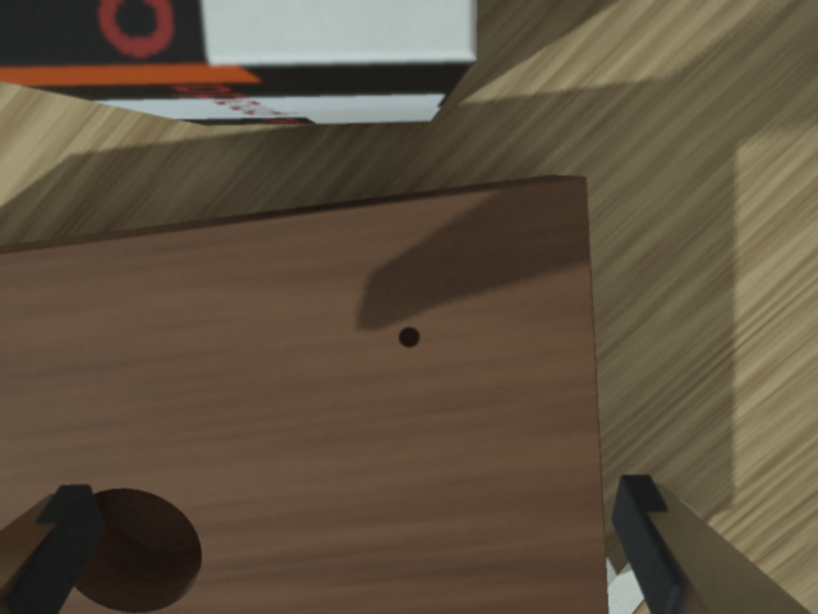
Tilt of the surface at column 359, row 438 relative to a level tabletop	0 deg
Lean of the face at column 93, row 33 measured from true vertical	90 deg
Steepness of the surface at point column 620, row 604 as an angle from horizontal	0 deg
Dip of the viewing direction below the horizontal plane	76 deg
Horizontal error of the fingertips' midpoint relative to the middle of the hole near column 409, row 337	2 cm
